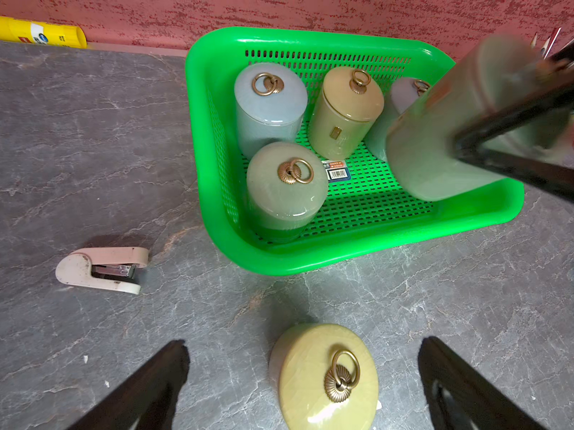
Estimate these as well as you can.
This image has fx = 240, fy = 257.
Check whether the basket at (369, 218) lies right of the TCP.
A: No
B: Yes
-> B: Yes
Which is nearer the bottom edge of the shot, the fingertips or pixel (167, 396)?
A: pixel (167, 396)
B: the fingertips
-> A: pixel (167, 396)
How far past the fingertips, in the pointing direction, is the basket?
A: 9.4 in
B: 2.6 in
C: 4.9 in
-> A: 9.4 in
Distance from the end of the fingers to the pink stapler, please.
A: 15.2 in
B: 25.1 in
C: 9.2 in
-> C: 9.2 in
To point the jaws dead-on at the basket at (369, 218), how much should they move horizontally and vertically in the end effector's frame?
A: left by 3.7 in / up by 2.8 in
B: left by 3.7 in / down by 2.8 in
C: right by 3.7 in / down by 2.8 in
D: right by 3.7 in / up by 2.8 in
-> C: right by 3.7 in / down by 2.8 in
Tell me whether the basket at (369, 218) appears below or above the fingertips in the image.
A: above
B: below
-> A: above
